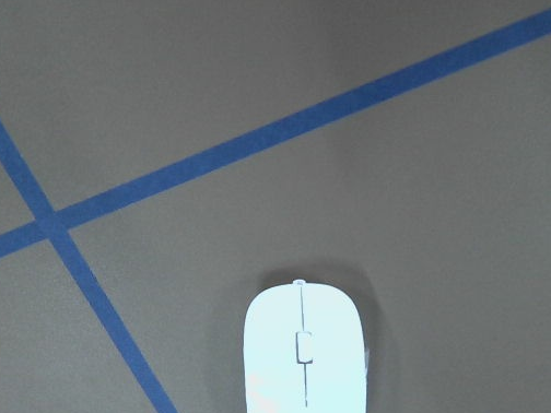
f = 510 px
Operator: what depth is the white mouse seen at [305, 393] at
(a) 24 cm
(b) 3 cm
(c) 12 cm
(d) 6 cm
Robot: (a) 24 cm
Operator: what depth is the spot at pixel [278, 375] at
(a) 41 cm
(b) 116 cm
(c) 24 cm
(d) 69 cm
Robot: (c) 24 cm
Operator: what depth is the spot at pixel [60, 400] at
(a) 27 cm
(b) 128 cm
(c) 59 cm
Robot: (a) 27 cm
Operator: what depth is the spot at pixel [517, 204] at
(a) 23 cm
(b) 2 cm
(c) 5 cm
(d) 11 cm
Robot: (a) 23 cm
